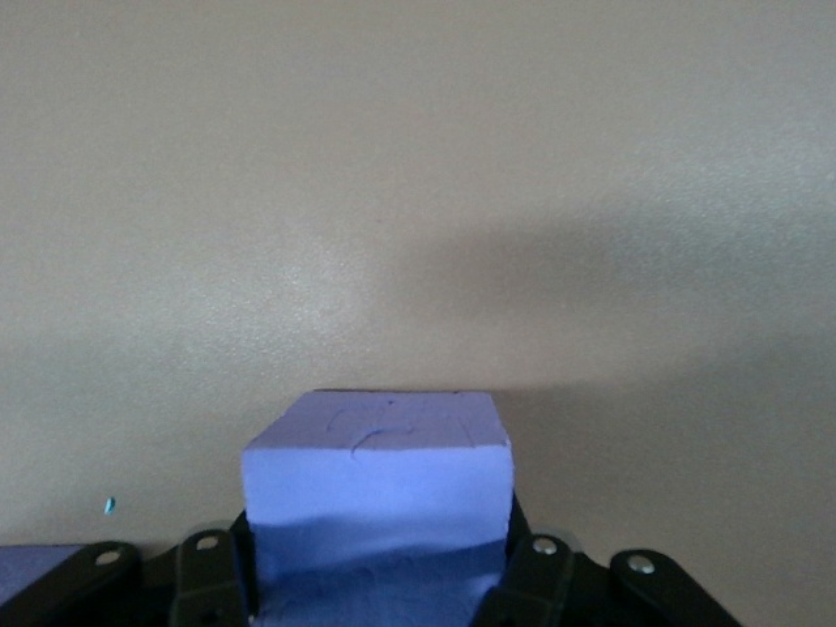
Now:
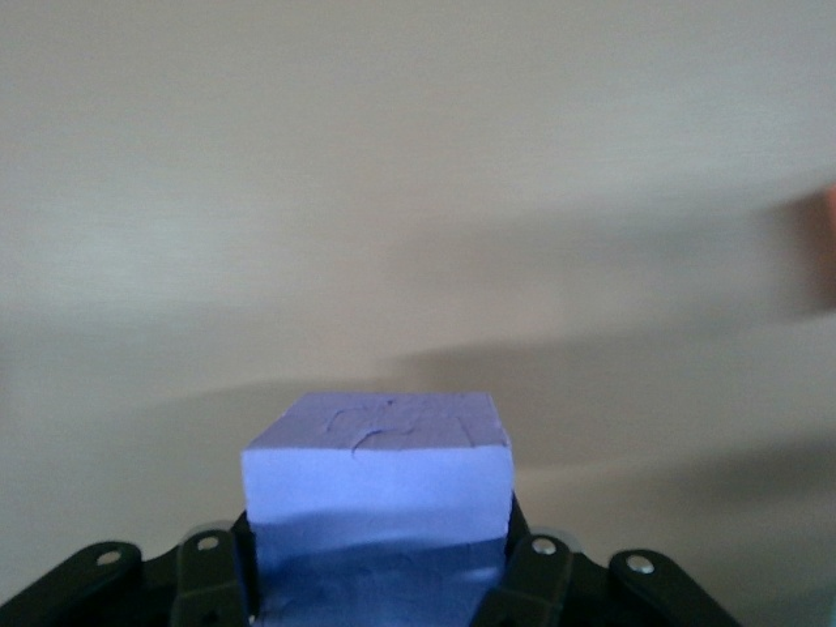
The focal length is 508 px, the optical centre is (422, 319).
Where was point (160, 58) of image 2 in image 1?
[558, 122]
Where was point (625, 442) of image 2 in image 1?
out of view
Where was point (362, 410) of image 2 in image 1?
moved
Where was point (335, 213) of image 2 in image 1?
[797, 317]
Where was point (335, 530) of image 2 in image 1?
moved
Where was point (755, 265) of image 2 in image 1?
out of view
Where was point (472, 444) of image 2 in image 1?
moved
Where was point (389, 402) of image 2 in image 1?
moved
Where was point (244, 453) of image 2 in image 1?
moved
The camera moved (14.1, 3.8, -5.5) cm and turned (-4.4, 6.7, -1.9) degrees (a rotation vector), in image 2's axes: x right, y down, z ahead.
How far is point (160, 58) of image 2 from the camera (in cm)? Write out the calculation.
Match in image 1: (558, 122)
Lens distortion: small
Without the rotation = (558, 122) rotated by (4.4, -6.7, 1.9) degrees = (506, 85)
Shift in x = 506 - 160 = 346 px
Pixels from centre = 506 - 422 = 84 px
Depth = (focal length * move right - pixels from centre * move ahead) / shift = (508 * 14.1 - 84 * (-5.5)) / 346 = (7162.8 - (-462)) / 346 = 7624.8 / 346 = 22.0 cm
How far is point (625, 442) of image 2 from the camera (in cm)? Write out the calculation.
Match in image 1: out of view, so can't triangulate
Depth by eye ~ 25.0 cm
